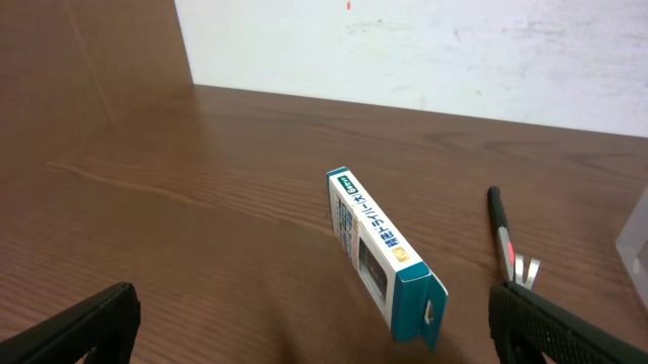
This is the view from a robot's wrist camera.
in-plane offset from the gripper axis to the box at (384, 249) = 0.040 metres to the right; 0.068 metres down
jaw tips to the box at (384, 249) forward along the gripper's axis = 0.112 metres
